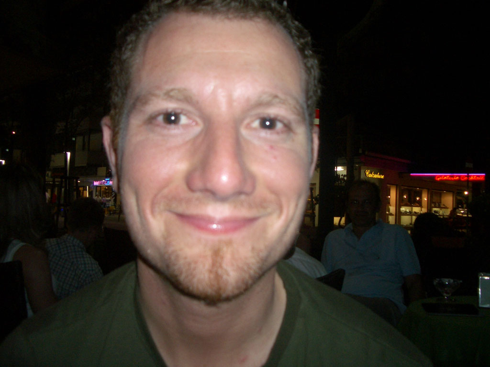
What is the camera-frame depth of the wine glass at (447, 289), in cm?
207.0
